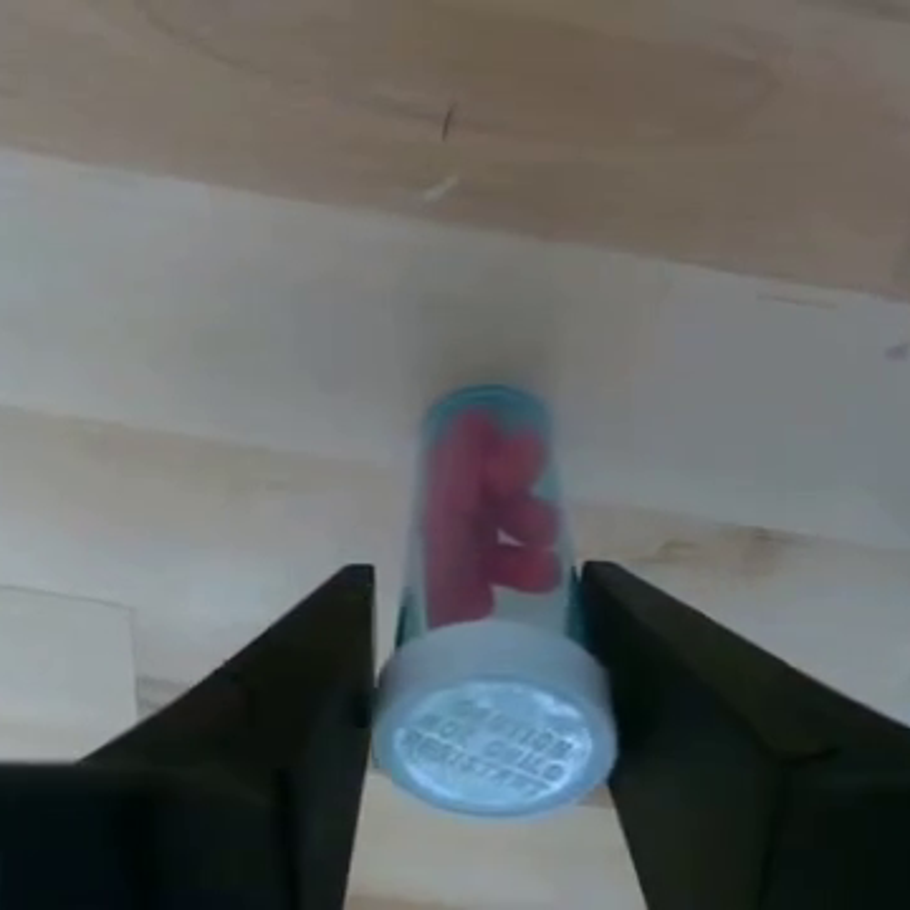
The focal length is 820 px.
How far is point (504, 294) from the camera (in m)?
0.119
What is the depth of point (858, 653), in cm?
15.5
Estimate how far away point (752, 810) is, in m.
0.060
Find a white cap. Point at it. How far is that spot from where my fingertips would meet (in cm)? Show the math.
Where the fingertips would meet: pixel (475, 597), depth ≈ 10.9 cm
White cap: pixel (496, 729), depth ≈ 8.4 cm
Forward = object depth − fingertip depth = 8.4 − 10.9 = -2.5 cm
Right of the fingertips ≈ 0.0 cm
Down from the fingertips ≈ 0.9 cm
Distance = √(forward² + right² + down²) = √((-2.5)² + 0.0² + 0.9²) = 2.7 cm
